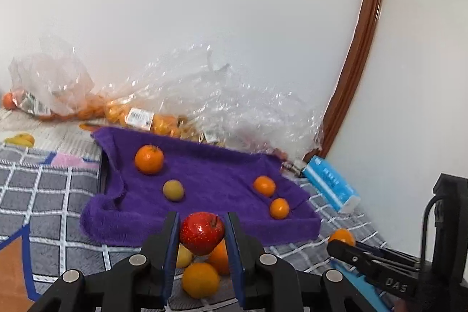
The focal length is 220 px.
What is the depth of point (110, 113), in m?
0.430
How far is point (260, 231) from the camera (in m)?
0.254
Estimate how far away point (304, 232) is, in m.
0.298
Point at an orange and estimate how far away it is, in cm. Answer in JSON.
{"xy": [200, 279], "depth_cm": 16.9}
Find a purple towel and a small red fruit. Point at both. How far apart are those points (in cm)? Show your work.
Purple towel: at (216, 177), depth ~ 38.4 cm
Small red fruit: at (202, 232), depth ~ 10.5 cm
Gap in the image plane ~ 2.6 cm
Depth gap = 38.4 - 10.5 = 27.9 cm
Total distance = sqrt(gap in the image plane**2 + depth gap**2) = sqrt(2.6**2 + 27.9**2) = 28.0 cm
